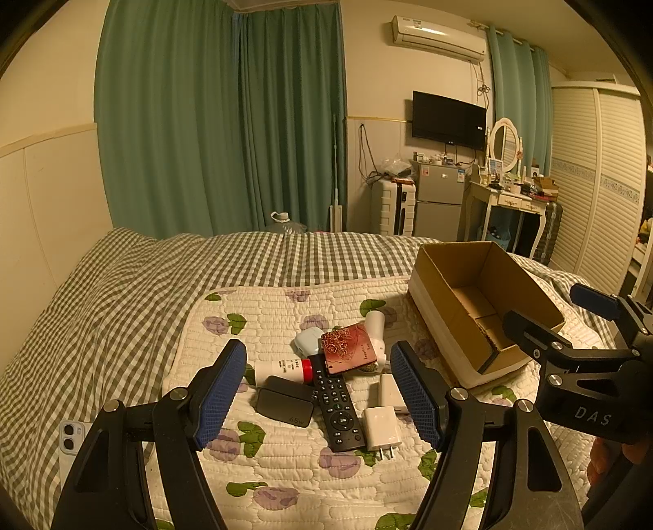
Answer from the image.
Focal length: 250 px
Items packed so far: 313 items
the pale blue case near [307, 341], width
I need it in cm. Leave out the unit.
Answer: 4
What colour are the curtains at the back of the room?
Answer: The curtains are green.
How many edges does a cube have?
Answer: 12 edges
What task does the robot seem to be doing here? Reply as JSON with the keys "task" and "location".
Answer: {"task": "sorting small items, probably into an open cardboard box", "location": "on a bed"}
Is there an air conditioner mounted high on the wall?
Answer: Yes, a white air conditioner is mounted high on the wall.
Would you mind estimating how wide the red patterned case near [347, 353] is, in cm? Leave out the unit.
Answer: 6
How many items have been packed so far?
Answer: 313 items
